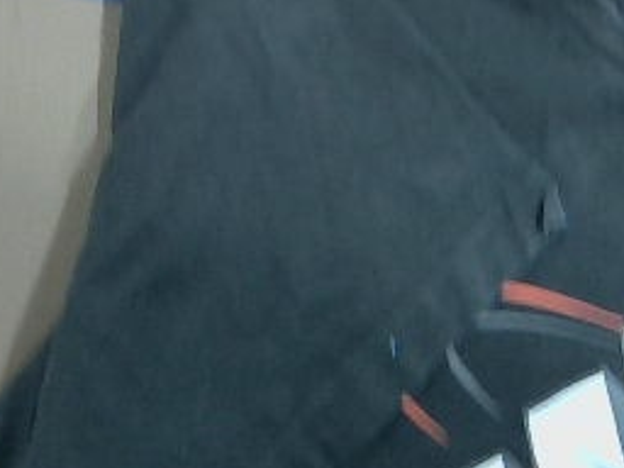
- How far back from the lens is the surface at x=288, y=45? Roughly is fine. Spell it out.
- Three hundred eighty-three millimetres
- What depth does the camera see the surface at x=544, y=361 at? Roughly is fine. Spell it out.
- Four hundred fifteen millimetres
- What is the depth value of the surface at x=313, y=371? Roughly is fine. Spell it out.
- Three hundred seventy-seven millimetres
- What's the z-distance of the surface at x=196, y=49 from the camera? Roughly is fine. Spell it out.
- Three hundred seventy-one millimetres
